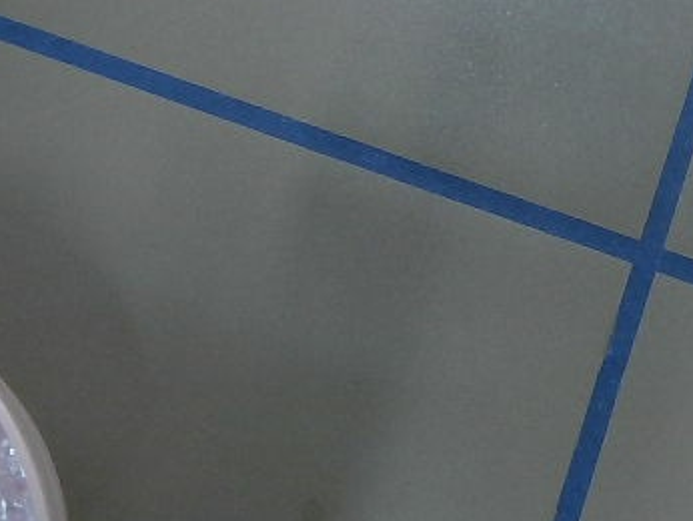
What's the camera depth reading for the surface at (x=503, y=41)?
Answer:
Roughly 39 cm.
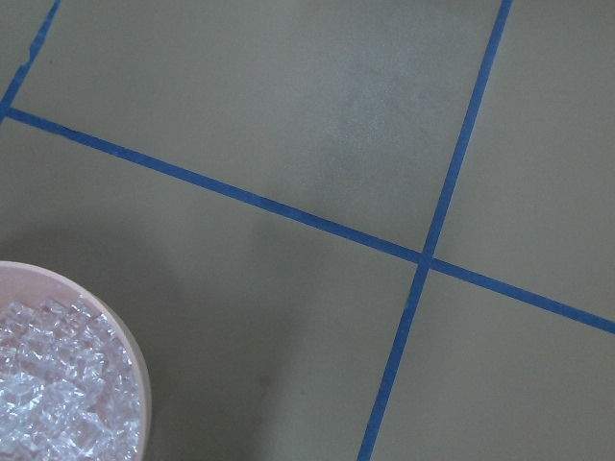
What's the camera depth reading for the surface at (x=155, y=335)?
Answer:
Roughly 37 cm.
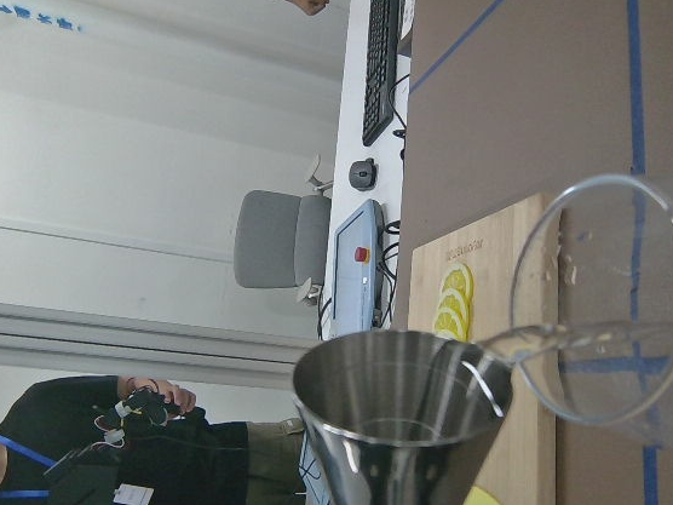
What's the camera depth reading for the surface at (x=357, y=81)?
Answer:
Roughly 145 cm.
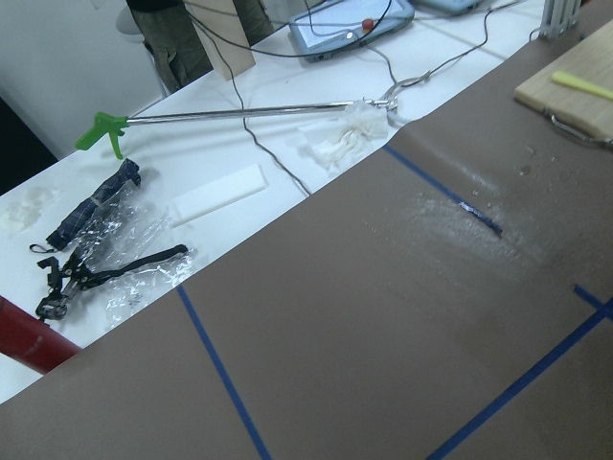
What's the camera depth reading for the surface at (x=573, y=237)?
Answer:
Roughly 57 cm.
